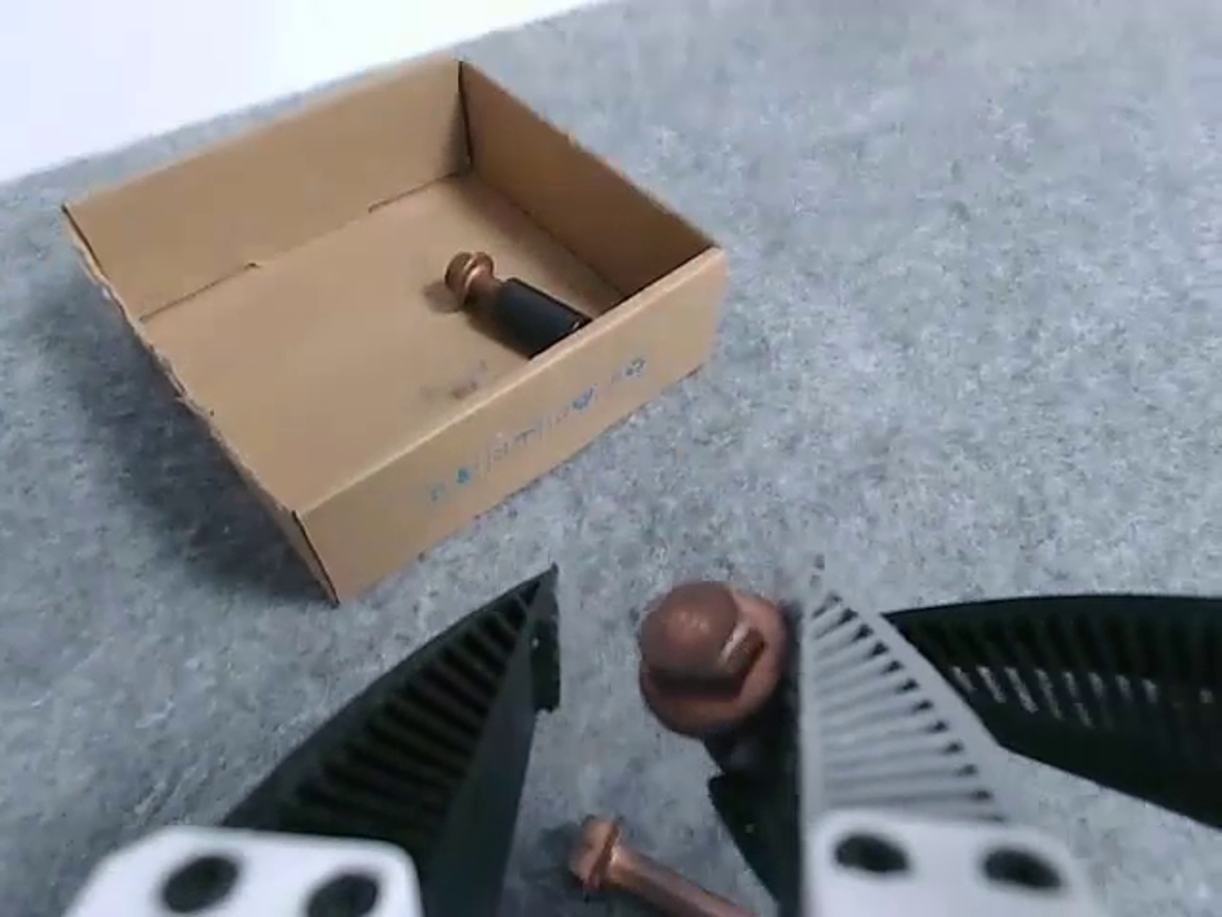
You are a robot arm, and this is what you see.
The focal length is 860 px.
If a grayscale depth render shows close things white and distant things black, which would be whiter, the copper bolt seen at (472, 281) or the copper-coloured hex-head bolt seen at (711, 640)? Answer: the copper-coloured hex-head bolt
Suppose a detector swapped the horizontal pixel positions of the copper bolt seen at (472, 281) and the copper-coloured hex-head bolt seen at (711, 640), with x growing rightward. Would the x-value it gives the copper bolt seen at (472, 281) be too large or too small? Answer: too large
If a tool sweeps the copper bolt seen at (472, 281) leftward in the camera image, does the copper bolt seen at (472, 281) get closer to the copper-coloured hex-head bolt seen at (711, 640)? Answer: no
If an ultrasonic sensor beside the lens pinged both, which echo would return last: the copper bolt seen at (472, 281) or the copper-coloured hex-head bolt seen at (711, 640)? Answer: the copper bolt
